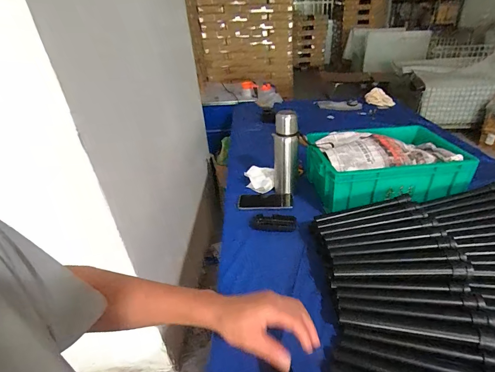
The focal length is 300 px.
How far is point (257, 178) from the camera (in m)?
0.96
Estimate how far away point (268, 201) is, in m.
0.89
